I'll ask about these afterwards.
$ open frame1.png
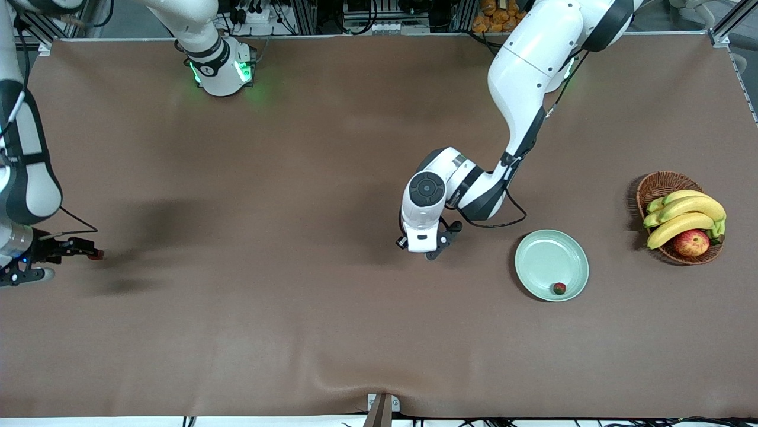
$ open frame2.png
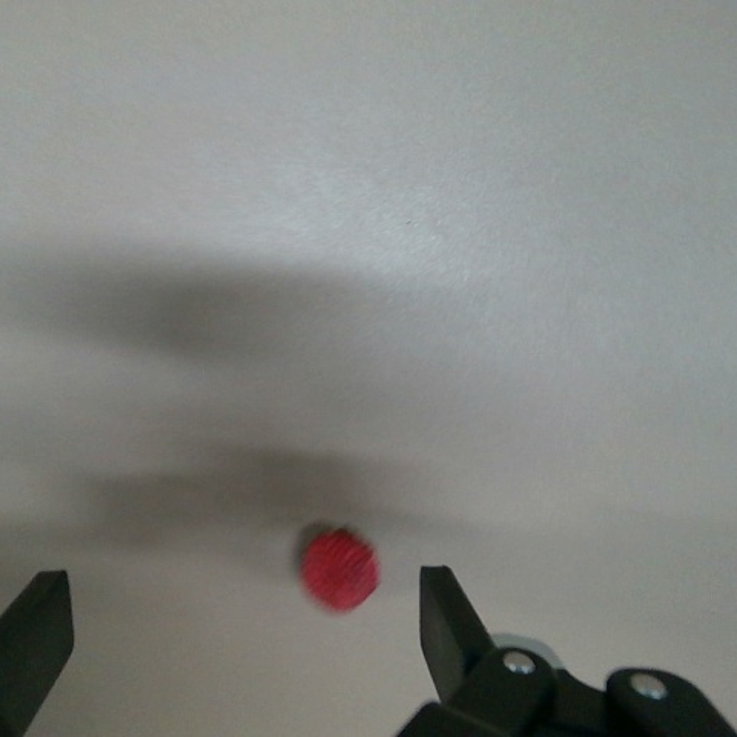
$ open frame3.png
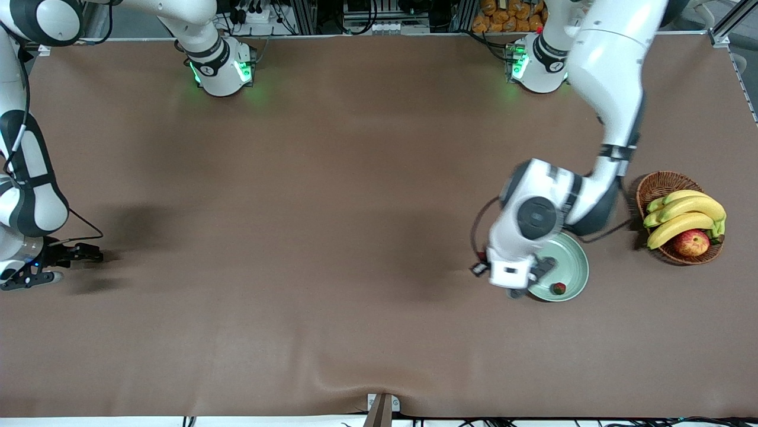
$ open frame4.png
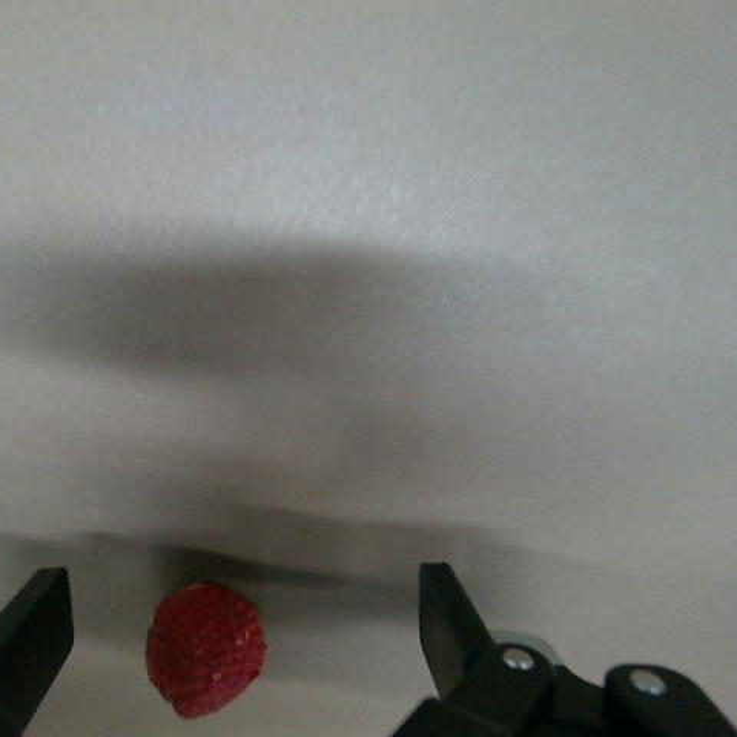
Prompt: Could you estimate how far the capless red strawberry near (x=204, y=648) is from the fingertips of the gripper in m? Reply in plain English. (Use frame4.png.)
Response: My estimate: 0.02 m.

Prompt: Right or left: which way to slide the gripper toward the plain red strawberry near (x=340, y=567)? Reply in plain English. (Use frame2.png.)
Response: Confirmed: right.

